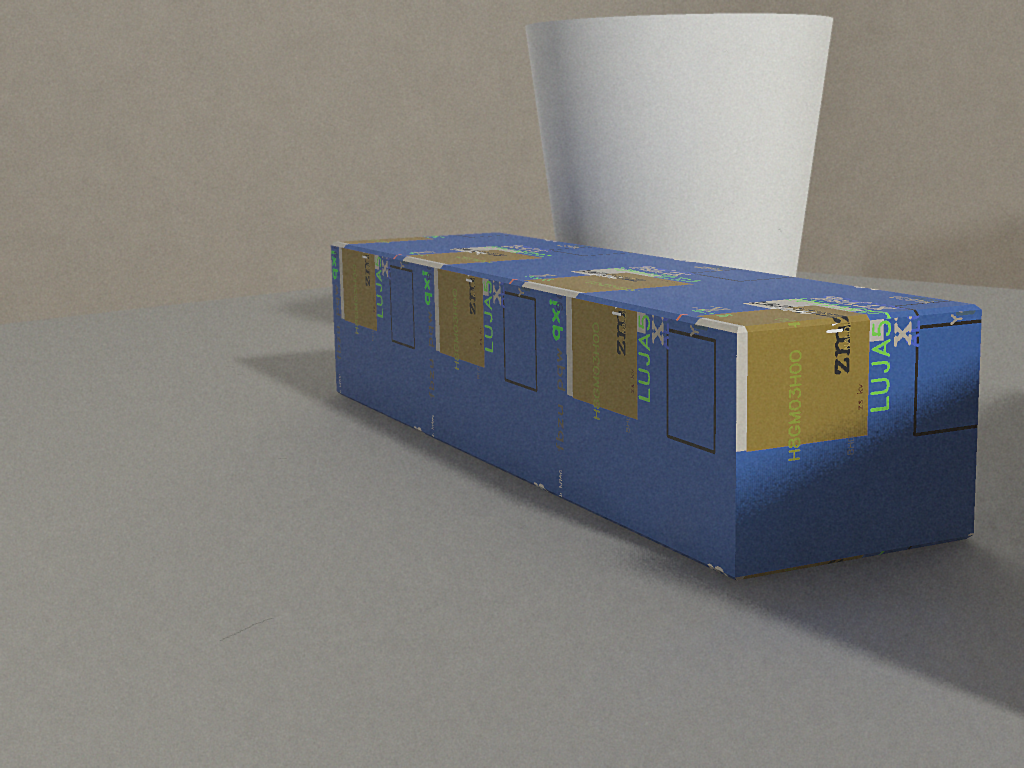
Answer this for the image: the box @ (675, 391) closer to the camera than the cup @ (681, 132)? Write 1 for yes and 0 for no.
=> 1
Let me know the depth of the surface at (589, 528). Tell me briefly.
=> 0.255 meters.
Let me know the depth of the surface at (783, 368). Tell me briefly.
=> It's roughly 0.222 meters from the lens.
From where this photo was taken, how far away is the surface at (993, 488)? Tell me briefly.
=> Around 0.276 meters.
